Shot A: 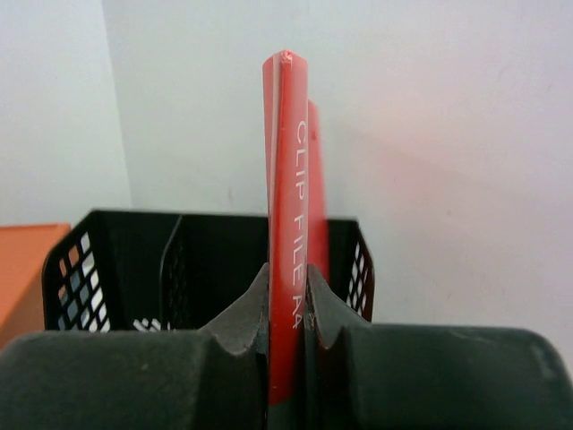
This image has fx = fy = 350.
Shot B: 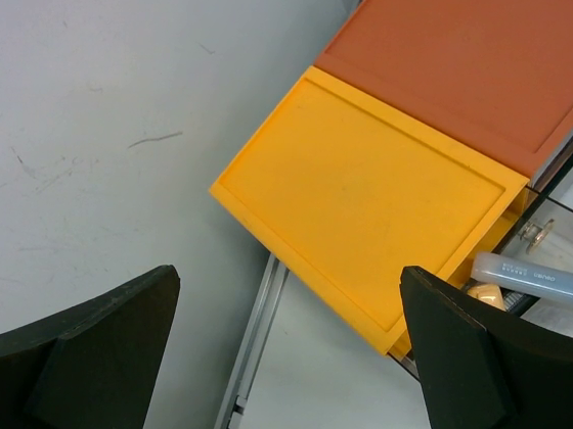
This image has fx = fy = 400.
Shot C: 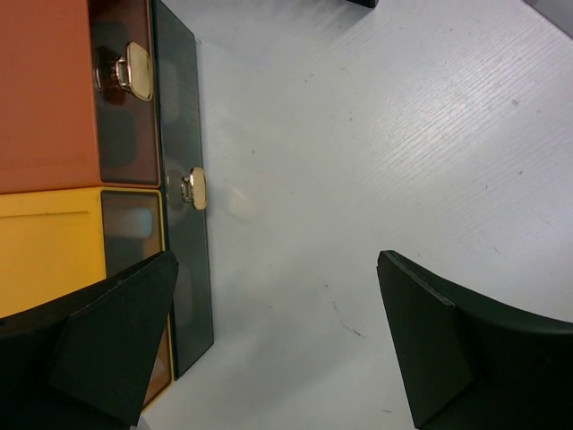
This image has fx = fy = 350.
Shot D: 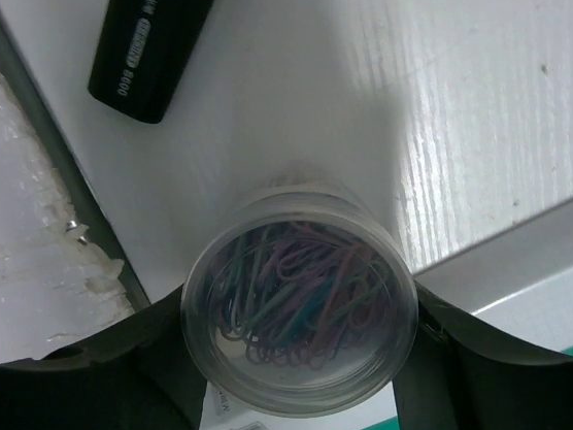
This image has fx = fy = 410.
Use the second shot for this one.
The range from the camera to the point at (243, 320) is 25 inches.
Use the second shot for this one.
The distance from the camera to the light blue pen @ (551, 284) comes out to 11 inches.
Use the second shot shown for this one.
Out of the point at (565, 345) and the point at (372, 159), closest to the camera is the point at (565, 345).
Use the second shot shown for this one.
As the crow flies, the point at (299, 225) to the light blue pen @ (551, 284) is 8 inches.
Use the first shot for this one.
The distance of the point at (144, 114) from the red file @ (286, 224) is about 26 inches.
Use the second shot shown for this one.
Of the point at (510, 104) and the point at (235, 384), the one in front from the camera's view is the point at (510, 104).
